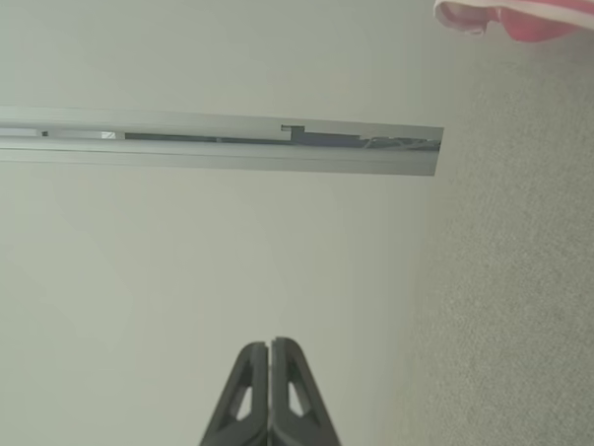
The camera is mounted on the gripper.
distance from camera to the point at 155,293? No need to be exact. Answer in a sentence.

The point at 155,293 has a depth from the camera of 84 centimeters.

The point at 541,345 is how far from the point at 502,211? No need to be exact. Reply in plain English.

Straight-line distance, the point at 502,211 to the point at 541,345: 9 centimeters.

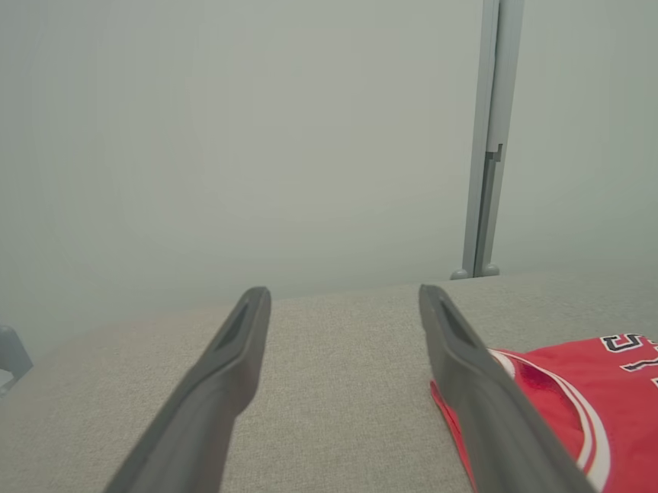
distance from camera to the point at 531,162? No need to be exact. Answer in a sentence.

The point at 531,162 has a depth from the camera of 75 centimeters.

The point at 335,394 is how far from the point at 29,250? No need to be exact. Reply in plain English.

Straight-line distance, the point at 29,250 to the point at 335,394: 68 centimeters.

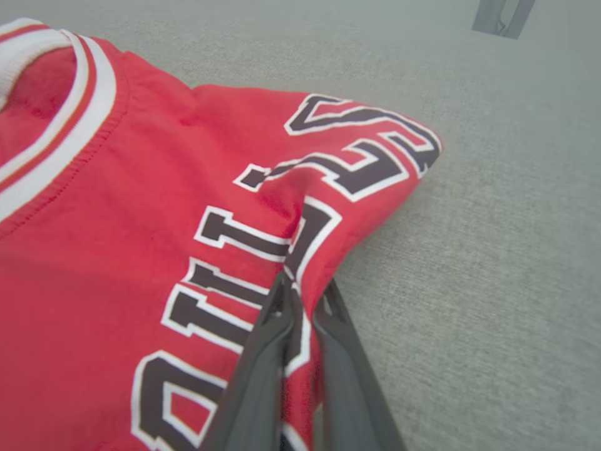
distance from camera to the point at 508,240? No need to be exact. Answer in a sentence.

The point at 508,240 has a depth from the camera of 13 centimeters.

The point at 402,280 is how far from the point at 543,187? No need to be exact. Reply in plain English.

Straight-line distance, the point at 543,187 to the point at 402,280: 9 centimeters.

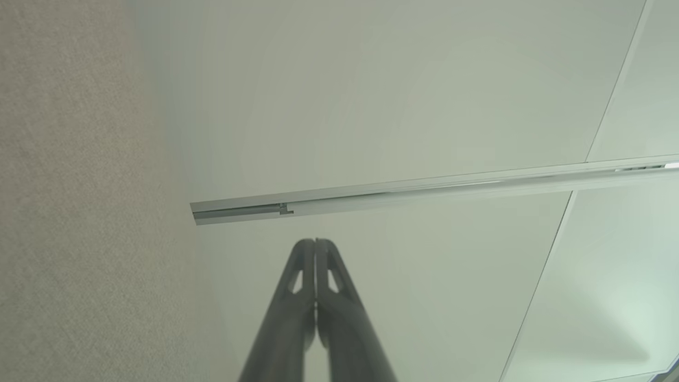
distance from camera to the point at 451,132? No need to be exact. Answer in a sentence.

The point at 451,132 has a depth from the camera of 57 centimeters.

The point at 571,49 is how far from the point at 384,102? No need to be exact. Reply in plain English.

Straight-line distance, the point at 384,102 to the point at 571,49: 29 centimeters.

